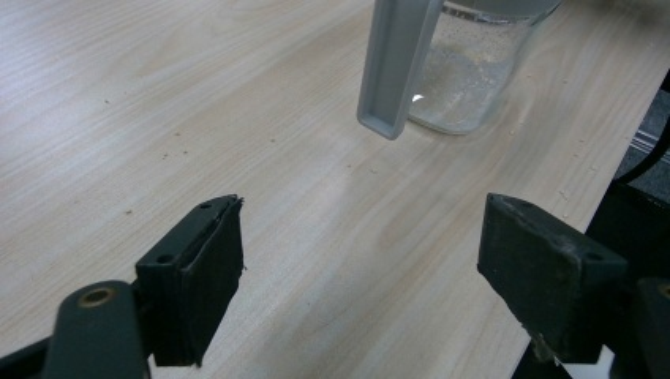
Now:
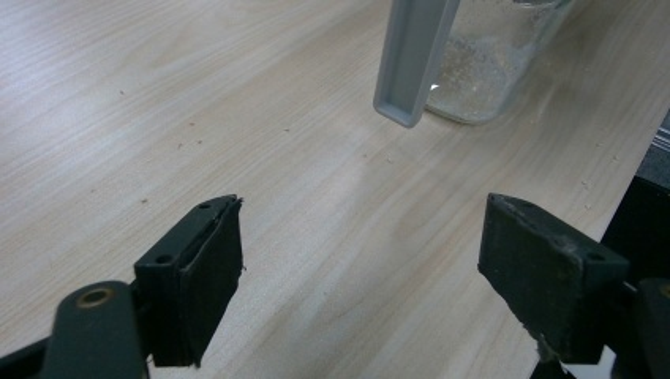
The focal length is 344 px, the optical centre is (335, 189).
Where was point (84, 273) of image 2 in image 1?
[67, 286]
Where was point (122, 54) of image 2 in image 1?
[107, 63]
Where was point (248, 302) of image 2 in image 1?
[233, 313]
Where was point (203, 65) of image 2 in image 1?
[189, 74]
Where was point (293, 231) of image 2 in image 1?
[277, 242]
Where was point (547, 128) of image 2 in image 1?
[527, 139]
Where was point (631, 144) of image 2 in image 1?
[606, 154]
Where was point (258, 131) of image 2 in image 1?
[244, 142]
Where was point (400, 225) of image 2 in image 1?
[383, 235]
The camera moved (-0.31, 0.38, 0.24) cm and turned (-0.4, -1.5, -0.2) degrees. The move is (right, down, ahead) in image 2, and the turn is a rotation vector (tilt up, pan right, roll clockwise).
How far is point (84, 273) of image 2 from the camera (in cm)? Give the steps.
Same point in image 1: (67, 286)
Lens distortion: small
Corrected for the turn = (67, 286) rotated by (0.4, 1.5, 0.2) degrees = (81, 281)
Shift in y = 281 − 273 = 8 px, too small to triangulate
Depth by eye ≈ 13.7 cm
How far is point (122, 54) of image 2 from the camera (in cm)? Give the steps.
Same point in image 1: (107, 63)
Lens distortion: small
Corrected for the turn = (107, 63) rotated by (0.4, 1.5, 0.2) degrees = (120, 62)
Shift in y = 62 − 54 = 8 px, too small to triangulate
Depth by eye ≈ 21.2 cm
